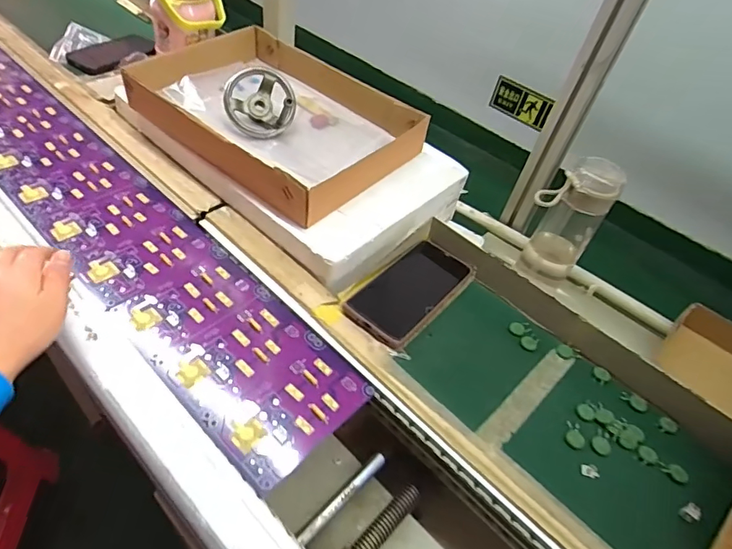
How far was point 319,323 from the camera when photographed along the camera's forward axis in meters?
0.512

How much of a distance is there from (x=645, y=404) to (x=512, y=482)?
0.665 ft

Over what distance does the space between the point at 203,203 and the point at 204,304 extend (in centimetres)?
16.7

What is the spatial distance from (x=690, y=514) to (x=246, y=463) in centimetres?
38.6

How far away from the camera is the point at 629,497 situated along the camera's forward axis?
1.438 feet

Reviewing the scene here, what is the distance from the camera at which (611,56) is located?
644mm

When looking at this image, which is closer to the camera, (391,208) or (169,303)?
(169,303)

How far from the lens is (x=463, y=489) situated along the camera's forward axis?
0.445 meters

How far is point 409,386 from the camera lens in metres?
0.476

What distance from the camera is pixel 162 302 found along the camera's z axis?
1.666 feet

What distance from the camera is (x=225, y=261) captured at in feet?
1.836

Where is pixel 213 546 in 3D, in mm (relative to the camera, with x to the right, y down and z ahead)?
(-114, 202, 353)

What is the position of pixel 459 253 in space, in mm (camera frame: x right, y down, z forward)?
(117, -26, 610)

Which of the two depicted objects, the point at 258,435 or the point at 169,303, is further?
the point at 169,303

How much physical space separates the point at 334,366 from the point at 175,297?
18.9 cm

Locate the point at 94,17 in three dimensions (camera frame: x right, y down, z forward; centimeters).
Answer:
(-71.4, -67.7, 123.8)

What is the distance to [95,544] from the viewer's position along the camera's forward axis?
0.945 m

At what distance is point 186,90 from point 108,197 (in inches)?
7.90

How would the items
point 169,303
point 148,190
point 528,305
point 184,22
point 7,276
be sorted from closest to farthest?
point 7,276
point 169,303
point 528,305
point 148,190
point 184,22

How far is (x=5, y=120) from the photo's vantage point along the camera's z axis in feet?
2.243

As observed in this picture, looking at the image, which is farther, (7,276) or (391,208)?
(391,208)

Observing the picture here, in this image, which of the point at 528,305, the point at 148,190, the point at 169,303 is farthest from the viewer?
the point at 148,190

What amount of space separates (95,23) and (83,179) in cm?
88.8
